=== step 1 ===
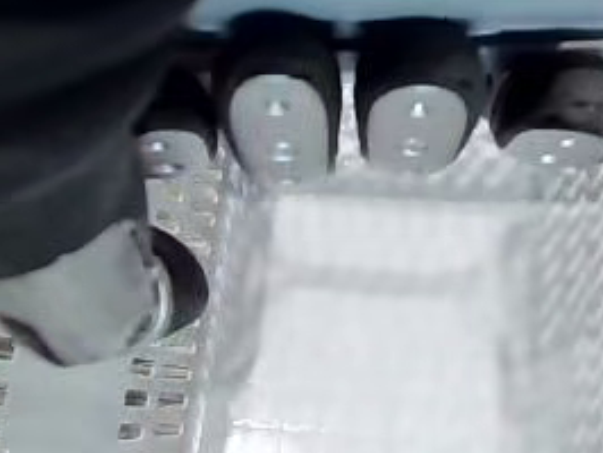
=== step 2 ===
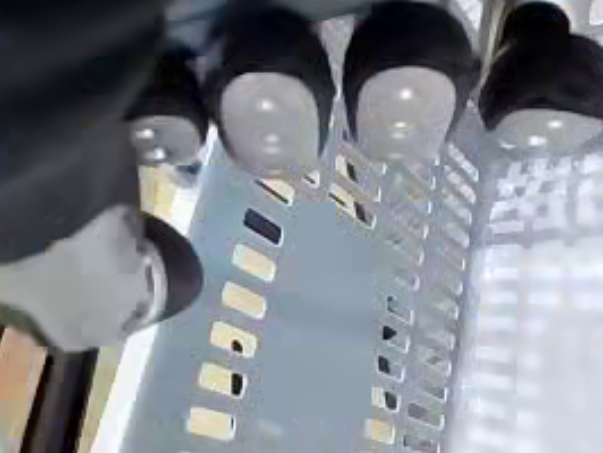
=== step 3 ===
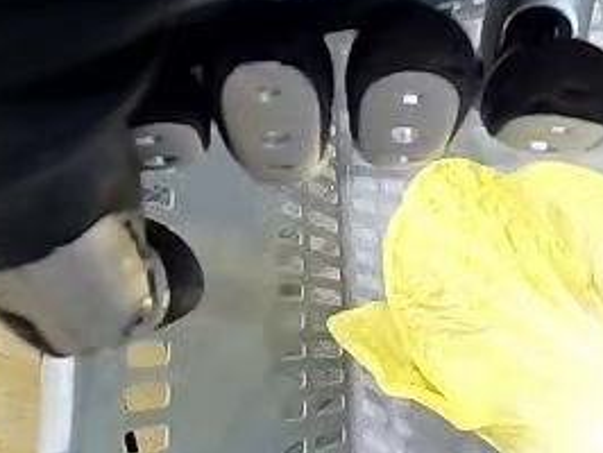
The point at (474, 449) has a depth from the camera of 312 mm.
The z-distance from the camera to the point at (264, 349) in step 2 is 223 mm.
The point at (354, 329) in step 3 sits 289 mm from the camera.
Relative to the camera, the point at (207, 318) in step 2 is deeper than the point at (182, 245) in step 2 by 88 mm.
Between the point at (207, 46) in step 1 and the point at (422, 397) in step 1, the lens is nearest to the point at (207, 46) in step 1.
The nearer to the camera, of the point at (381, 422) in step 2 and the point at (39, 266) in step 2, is the point at (39, 266) in step 2.
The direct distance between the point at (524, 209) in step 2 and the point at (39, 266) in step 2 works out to 290 mm.
